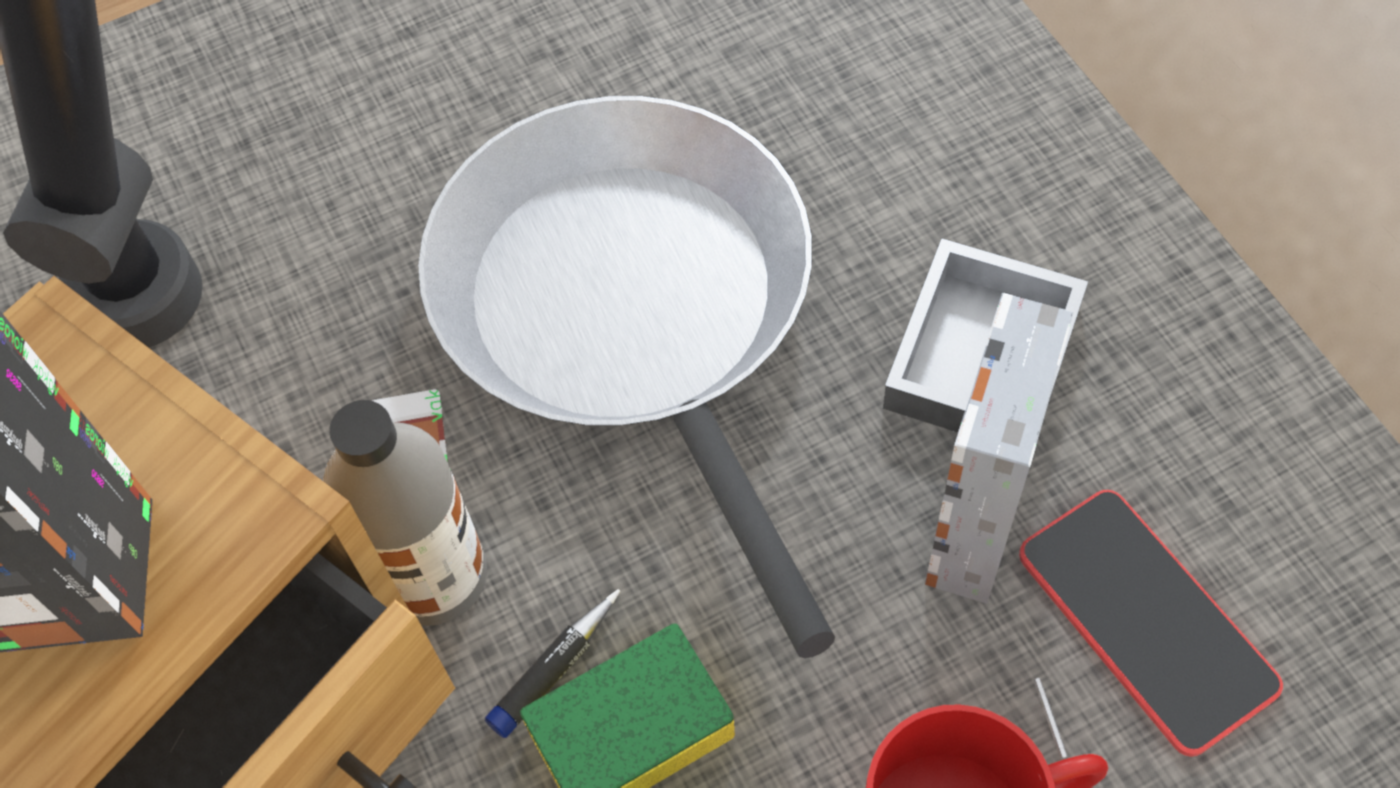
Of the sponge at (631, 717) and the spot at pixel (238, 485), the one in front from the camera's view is the spot at pixel (238, 485).
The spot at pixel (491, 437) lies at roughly 96.9 cm from the camera.
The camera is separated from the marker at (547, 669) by 88.0 cm.
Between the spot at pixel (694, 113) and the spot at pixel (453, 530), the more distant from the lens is the spot at pixel (694, 113).
